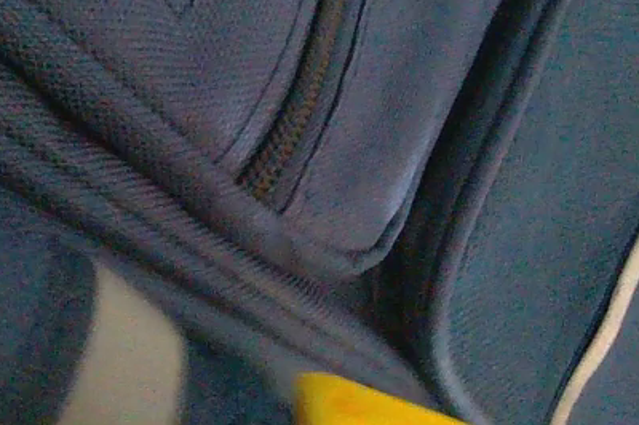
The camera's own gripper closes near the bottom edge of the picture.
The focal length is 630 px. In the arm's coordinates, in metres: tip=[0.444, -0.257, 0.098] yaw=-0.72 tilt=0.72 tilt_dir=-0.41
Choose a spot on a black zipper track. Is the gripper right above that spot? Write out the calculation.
Black zipper track: at (262, 173)
Going straight down, the gripper lands at: (250, 405)
Error right in the picture ≈ 0.020 m
Error up in the picture ≈ 0.029 m
Picture right, in the arm's axes = (cos(yaw), sin(yaw)) = (cos(-0.72), sin(-0.72)) = (0.752, -0.659)
Picture up, in the arm's axes = (-sin(yaw), cos(yaw)) = (0.659, 0.752)
Move = error right × picture right + error up × picture up = 0.020 × (0.752, -0.659) + 0.029 × (0.659, 0.752) = (0.034, 0.009) m
New position = tip + move = (0.444, -0.257) + (0.034, 0.009) = (0.478, -0.248) m
Distance to move = √(0.034² + 0.009²) = 0.035 m
Lined up (within 0.02 m)? 0.035 ≥ 0.02, so no
